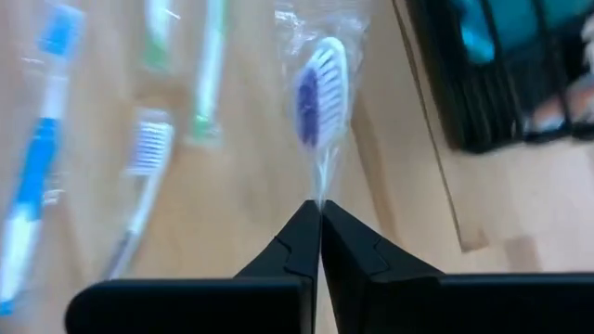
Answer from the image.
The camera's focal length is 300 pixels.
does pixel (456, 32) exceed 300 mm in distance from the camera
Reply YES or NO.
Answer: NO
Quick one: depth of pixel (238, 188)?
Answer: 192 mm
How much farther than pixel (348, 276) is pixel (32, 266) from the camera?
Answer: 115 mm
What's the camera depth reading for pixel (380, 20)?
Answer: 185 mm
